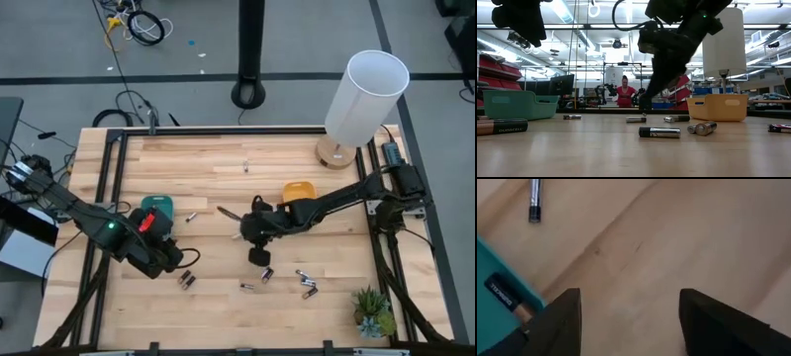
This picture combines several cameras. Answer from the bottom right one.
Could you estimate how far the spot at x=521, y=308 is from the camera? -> 23.2 cm.
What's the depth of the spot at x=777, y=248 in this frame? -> 29.0 cm.
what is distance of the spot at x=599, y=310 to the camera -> 25.8 cm.
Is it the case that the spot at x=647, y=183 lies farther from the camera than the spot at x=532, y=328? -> Yes.
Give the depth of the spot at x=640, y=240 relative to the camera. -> 27.2 cm.
